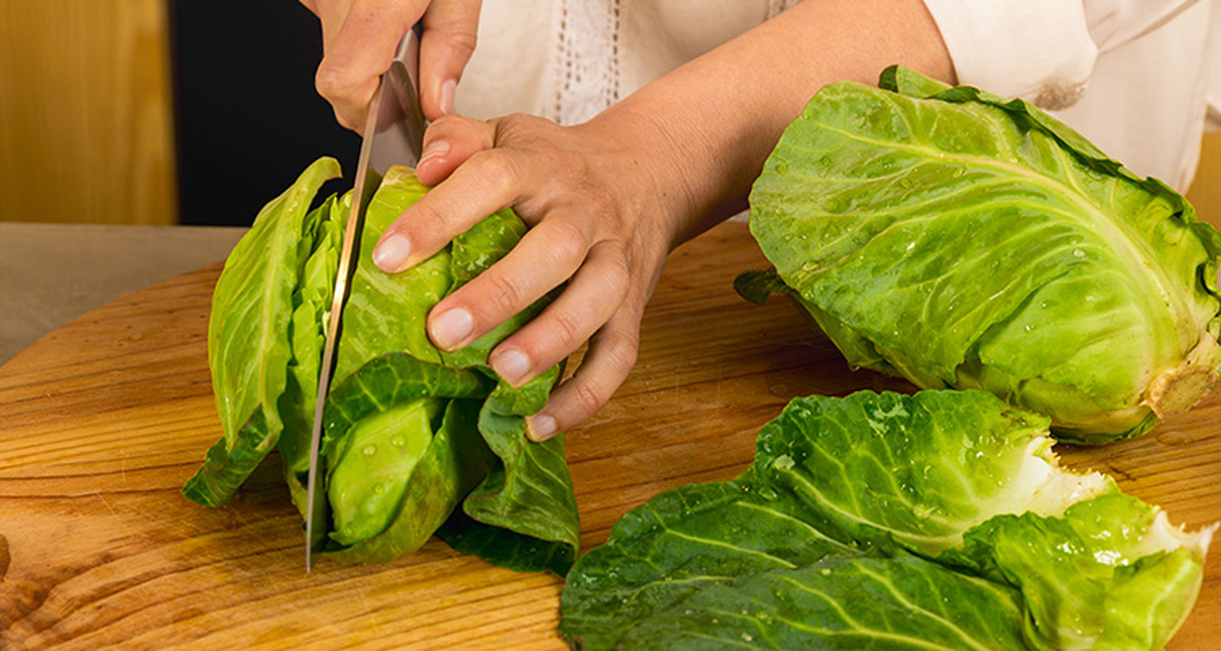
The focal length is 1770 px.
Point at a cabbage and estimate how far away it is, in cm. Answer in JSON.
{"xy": [380, 390], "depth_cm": 61.0}
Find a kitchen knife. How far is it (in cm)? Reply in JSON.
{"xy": [374, 159], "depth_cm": 65.7}
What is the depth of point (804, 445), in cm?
64.7
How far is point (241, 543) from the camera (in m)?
0.649
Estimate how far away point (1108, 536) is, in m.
0.597
